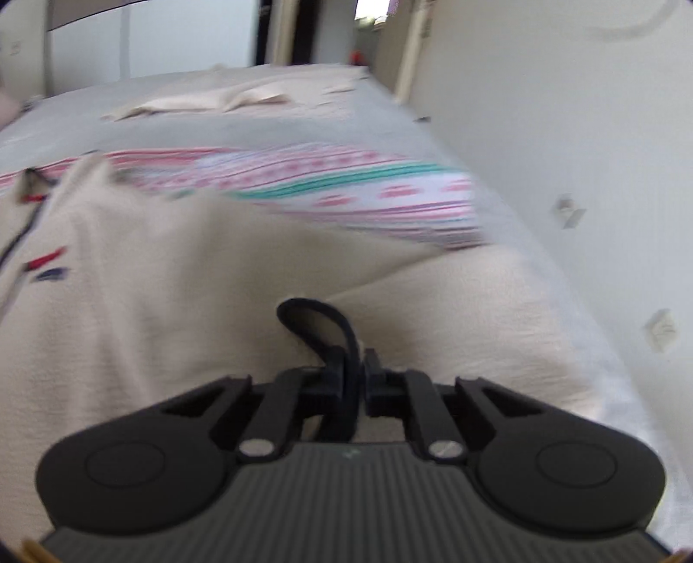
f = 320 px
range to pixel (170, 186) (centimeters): 31
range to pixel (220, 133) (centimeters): 45
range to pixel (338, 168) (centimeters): 32
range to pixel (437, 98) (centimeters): 139
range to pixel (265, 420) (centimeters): 7
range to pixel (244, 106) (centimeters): 55
